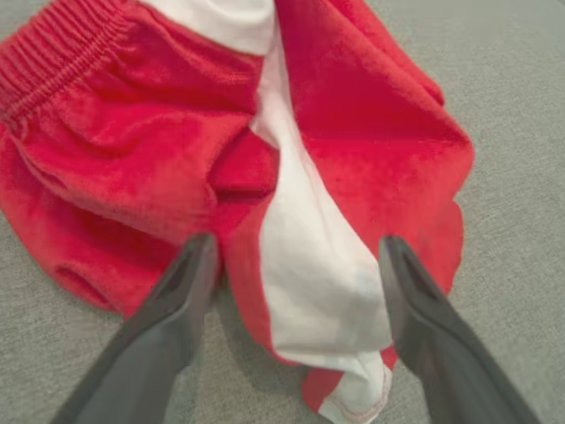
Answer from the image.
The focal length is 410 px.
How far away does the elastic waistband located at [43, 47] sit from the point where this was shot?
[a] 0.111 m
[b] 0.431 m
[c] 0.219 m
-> a
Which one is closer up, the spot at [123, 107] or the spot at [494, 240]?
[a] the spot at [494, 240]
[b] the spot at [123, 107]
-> b
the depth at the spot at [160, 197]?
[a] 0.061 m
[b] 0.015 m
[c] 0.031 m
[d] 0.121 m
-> d
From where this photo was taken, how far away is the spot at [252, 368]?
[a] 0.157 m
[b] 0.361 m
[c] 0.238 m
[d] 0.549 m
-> a
